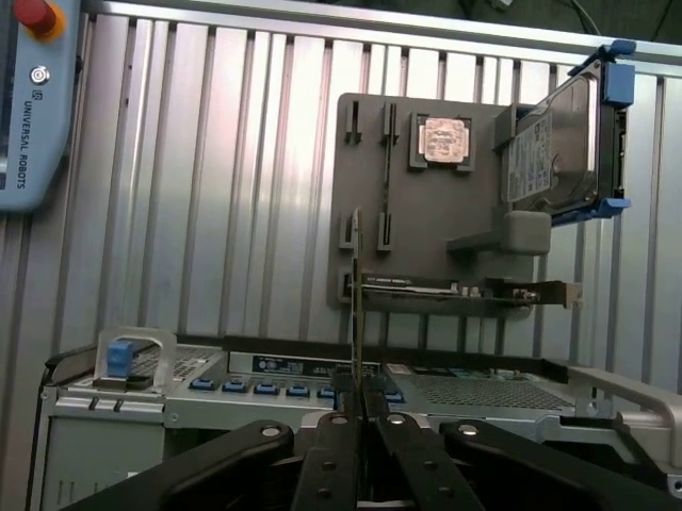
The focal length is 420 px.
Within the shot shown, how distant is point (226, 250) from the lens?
414 mm

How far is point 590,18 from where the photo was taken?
52.13 inches

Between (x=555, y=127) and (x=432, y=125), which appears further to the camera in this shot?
(x=432, y=125)

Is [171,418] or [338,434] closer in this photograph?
[338,434]

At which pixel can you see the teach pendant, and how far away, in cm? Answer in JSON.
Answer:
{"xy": [31, 105], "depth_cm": 37.1}

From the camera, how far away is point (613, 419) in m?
0.27

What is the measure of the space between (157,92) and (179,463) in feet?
1.39

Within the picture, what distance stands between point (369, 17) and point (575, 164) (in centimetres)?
26.7

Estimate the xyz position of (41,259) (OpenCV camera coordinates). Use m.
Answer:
(-0.291, -0.001, 0.403)

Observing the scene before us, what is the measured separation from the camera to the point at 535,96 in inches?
17.24

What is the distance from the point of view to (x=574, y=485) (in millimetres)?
79

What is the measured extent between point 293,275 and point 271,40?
0.794ft

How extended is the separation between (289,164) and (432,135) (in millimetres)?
144

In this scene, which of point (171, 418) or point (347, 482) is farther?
point (171, 418)

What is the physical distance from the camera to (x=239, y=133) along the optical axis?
0.42 metres

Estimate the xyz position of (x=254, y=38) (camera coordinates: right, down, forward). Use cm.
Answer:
(-8.8, -22.9, 42.9)

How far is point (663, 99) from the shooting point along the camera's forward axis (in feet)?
1.47

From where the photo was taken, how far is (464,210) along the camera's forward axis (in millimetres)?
419
